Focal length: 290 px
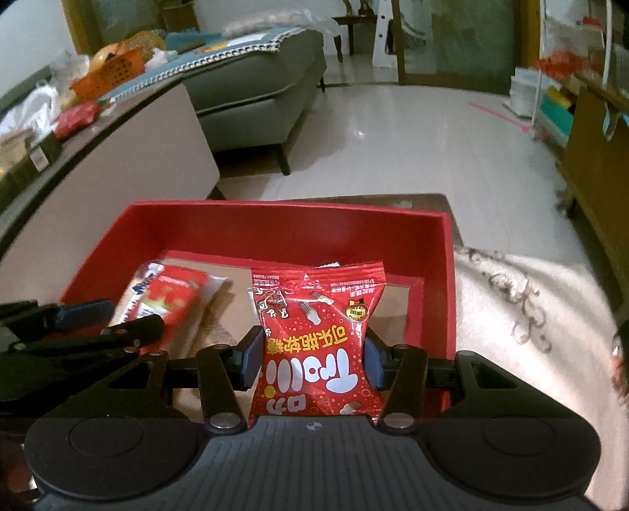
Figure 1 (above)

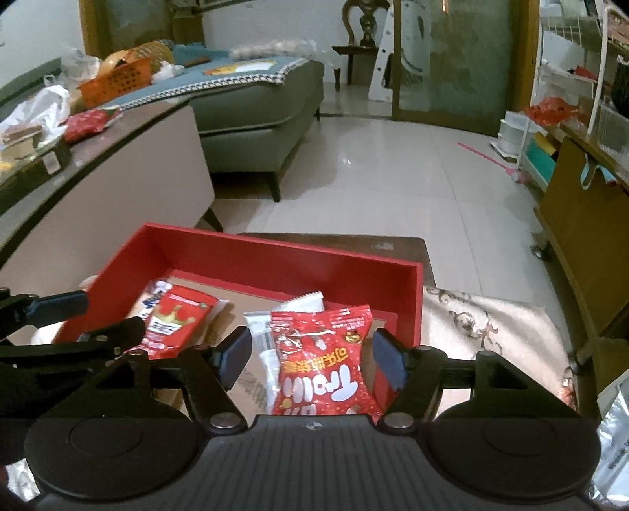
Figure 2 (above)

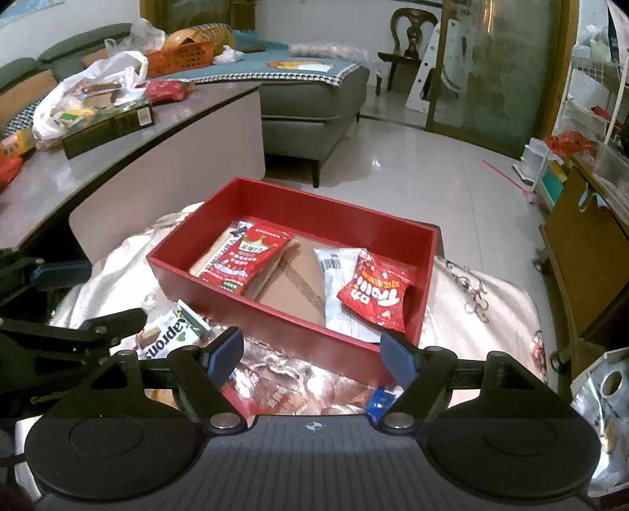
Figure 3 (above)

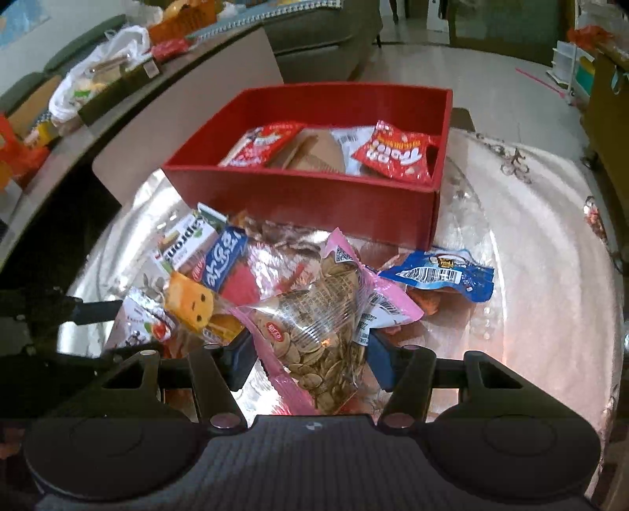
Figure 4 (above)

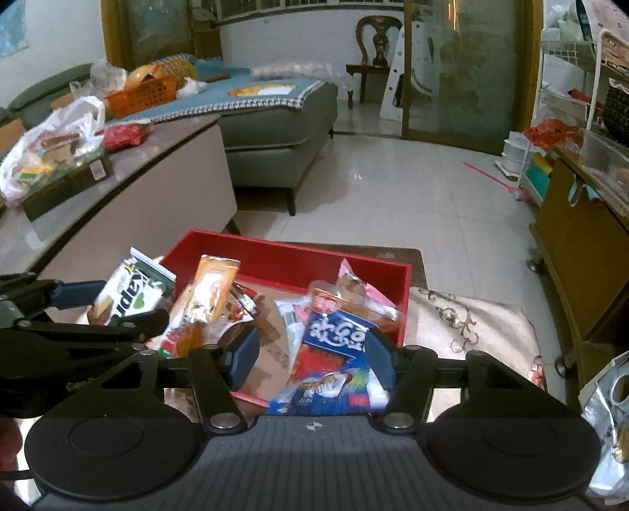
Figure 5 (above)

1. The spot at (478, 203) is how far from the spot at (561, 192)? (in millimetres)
approximately 521 millimetres
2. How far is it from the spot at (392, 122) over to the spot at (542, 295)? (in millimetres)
approximately 1656 millimetres
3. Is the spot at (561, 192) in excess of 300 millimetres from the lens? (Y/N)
Y
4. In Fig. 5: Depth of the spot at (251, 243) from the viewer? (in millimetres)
approximately 347 millimetres
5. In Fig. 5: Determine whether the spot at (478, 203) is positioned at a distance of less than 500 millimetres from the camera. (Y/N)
N
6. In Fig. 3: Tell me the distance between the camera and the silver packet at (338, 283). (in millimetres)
approximately 321 millimetres
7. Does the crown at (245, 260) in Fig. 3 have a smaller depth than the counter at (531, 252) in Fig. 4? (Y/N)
N
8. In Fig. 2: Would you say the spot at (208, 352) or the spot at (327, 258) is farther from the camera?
the spot at (327, 258)
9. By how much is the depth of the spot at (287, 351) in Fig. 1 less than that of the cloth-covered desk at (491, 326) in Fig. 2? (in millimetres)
123 millimetres
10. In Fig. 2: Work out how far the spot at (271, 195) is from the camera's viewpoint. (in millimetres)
approximately 940 millimetres
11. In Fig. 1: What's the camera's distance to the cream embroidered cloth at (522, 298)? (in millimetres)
approximately 199 millimetres
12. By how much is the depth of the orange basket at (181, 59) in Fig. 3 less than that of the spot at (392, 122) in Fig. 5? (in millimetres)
1043 millimetres
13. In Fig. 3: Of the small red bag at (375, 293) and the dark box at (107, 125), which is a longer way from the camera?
the dark box
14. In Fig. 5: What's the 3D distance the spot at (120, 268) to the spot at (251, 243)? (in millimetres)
approximately 175 millimetres
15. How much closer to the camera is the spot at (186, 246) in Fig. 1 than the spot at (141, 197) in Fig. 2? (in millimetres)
196 millimetres
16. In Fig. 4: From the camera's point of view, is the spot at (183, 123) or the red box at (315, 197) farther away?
the spot at (183, 123)
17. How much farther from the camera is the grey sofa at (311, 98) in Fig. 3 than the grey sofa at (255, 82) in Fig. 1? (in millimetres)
152 millimetres
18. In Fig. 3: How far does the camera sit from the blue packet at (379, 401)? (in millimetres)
approximately 248 millimetres
